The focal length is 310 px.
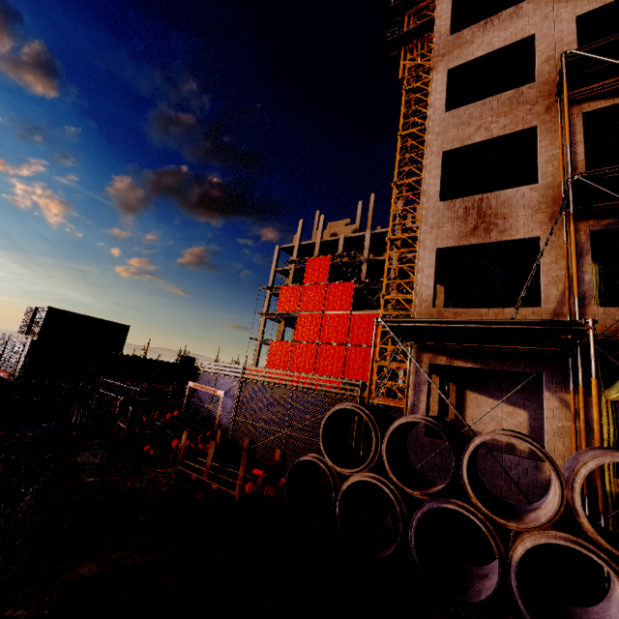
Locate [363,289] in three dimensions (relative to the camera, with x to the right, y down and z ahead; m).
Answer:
(6.87, -2.54, 39.59)

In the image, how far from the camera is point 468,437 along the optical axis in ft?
49.3

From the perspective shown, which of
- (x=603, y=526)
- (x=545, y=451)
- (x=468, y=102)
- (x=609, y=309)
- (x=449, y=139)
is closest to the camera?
(x=545, y=451)

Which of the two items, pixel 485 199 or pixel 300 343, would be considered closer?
pixel 485 199

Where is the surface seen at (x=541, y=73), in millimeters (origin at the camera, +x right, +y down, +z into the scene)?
(7853, -8017, 10492)

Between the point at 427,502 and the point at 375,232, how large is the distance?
39.7 metres

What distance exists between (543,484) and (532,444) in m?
4.87

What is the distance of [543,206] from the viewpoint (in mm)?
9305

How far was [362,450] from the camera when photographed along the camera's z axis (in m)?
6.96

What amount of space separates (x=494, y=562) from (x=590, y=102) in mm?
12568

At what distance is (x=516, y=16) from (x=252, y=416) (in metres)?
17.1

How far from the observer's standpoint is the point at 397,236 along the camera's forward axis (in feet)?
80.2

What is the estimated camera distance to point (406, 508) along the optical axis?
484cm

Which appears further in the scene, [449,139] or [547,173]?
[449,139]

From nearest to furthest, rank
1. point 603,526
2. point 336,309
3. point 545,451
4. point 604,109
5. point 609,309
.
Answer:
point 545,451, point 603,526, point 609,309, point 604,109, point 336,309

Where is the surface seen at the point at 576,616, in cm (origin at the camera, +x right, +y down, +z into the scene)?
(355, 407, 411)

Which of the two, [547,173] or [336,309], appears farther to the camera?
[336,309]

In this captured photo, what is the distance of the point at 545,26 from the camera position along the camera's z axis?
429 inches

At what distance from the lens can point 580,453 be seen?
4637mm

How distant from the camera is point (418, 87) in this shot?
28.0 m

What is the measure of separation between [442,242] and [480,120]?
483 centimetres

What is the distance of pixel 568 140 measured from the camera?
7832 mm

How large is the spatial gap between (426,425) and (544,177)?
843cm
